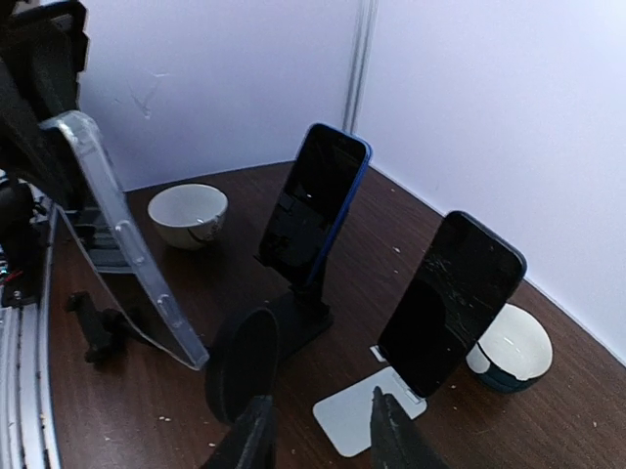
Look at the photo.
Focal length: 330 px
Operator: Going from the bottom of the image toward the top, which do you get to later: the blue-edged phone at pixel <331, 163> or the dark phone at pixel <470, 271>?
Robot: the blue-edged phone
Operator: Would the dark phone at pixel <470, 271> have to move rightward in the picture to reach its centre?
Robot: no
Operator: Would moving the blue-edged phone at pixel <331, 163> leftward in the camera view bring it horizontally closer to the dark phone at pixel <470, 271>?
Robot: no
